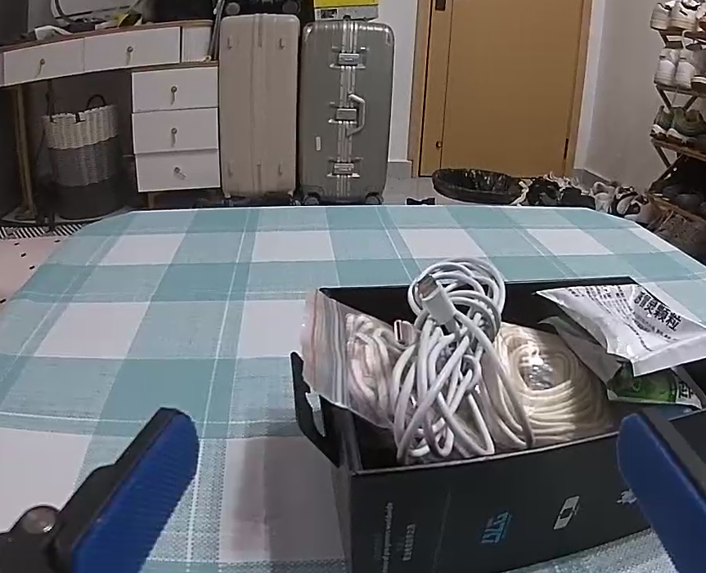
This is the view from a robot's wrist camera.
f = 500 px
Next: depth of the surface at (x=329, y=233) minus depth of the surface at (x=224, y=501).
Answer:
30.8 cm.
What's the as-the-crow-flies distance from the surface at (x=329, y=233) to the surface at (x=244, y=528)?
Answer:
35.8 cm.
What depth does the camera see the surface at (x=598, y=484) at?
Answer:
15.5 cm.
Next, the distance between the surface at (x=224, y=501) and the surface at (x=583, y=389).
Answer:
16.6 cm.
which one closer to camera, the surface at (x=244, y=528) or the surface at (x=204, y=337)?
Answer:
The surface at (x=244, y=528).
